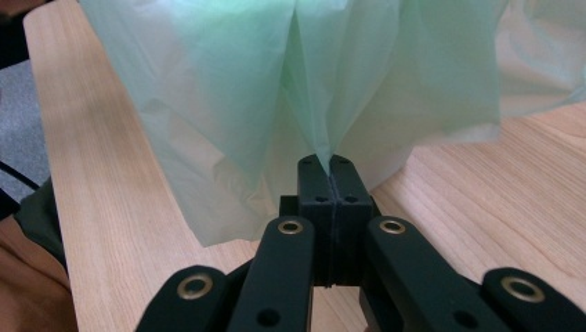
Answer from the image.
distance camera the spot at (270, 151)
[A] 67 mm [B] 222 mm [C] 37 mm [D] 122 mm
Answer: D
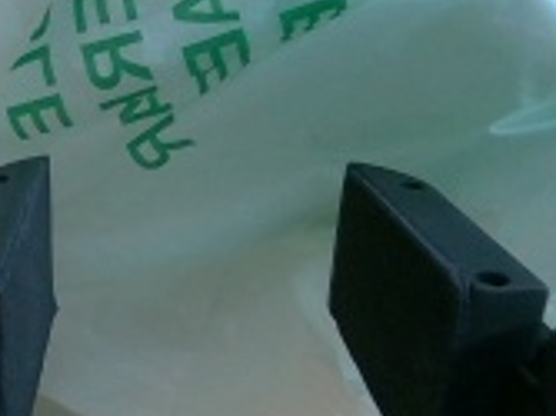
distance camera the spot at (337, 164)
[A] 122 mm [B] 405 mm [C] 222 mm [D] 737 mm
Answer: A
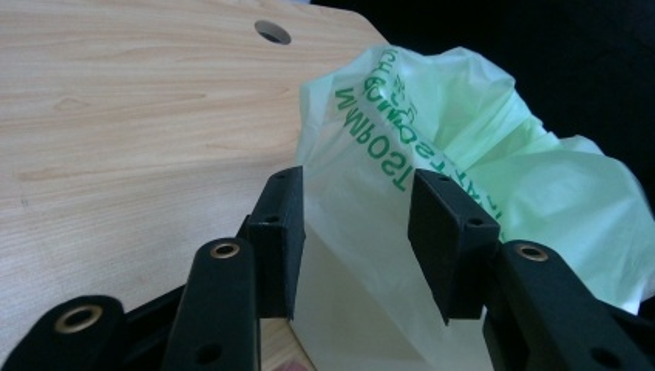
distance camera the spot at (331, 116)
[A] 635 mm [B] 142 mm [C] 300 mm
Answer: B
